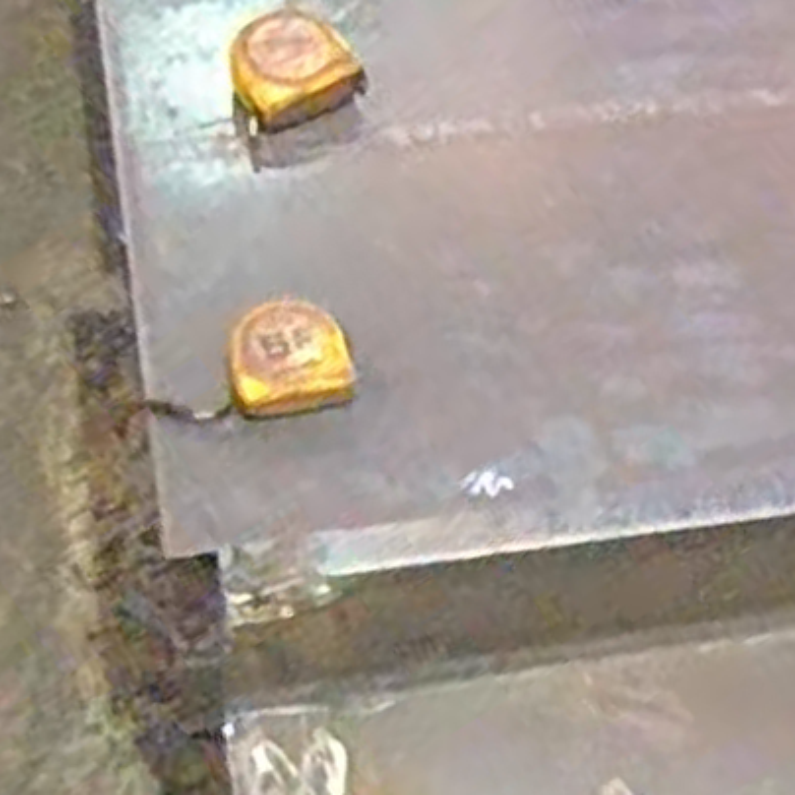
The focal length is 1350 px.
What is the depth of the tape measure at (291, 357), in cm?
78.9
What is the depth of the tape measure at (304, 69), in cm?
90.2
